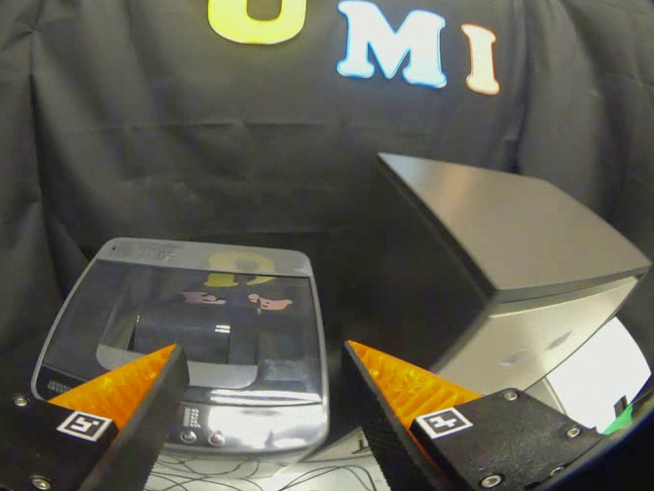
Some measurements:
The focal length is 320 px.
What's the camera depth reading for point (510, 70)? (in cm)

89.7

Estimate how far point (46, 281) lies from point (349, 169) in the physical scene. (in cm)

95.7

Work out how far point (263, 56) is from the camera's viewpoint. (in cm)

70.2

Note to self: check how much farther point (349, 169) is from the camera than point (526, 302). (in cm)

71.0

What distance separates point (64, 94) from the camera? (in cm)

48.9

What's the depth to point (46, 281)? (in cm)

60.0

